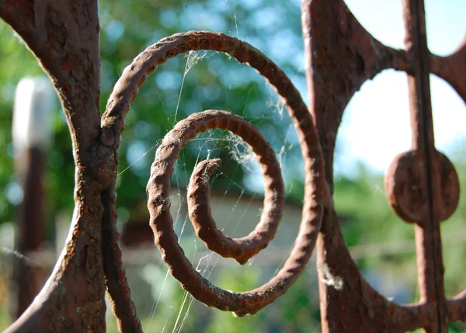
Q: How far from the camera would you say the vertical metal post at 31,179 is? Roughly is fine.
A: approx. 2.6 m
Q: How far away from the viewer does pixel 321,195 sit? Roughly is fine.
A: approx. 1.2 m
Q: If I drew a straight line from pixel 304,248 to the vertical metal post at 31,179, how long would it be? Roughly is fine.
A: approx. 1.6 m
